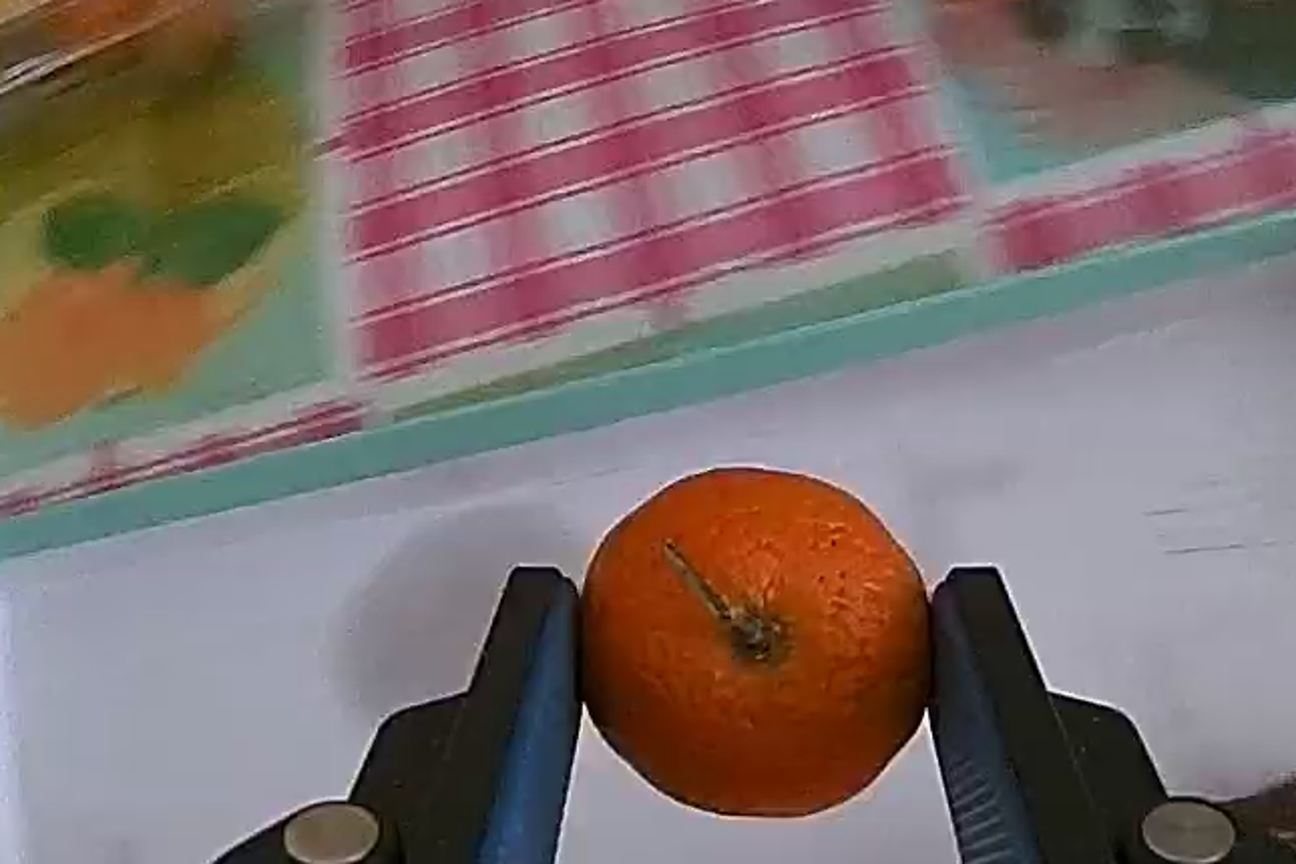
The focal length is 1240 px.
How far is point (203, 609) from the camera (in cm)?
21.6
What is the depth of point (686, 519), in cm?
11.7
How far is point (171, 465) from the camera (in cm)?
23.0
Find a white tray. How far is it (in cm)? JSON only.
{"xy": [1222, 489], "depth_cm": 20.6}
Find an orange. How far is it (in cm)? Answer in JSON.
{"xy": [752, 615], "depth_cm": 11.1}
